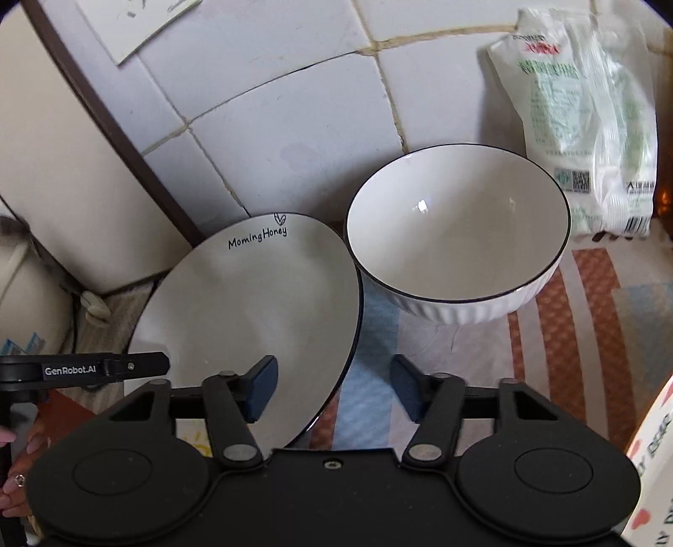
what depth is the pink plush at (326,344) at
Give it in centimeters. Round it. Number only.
not in frame

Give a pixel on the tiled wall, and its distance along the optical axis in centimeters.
(274,105), 18 centimetres

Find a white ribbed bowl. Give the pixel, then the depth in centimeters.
(459,236), 18 centimetres

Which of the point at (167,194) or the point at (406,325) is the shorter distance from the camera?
point at (406,325)

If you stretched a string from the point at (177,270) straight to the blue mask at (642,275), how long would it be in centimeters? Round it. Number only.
can't see any blue mask

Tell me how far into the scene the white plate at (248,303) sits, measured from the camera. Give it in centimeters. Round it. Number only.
23

